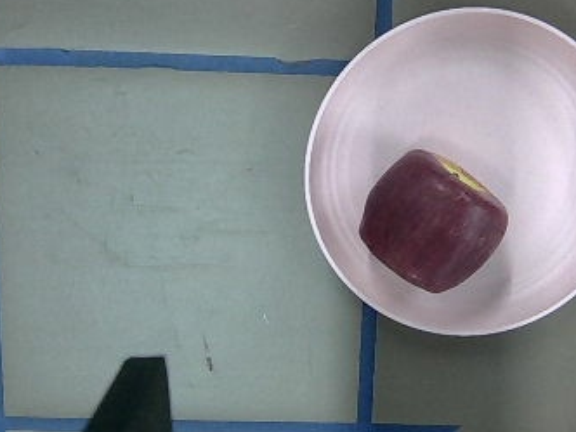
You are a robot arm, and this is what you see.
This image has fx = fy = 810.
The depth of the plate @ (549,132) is 485mm.
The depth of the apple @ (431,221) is 424mm.
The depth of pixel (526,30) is 454mm.
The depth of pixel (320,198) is 487mm.
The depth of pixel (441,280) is 438mm.
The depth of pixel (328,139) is 481mm.
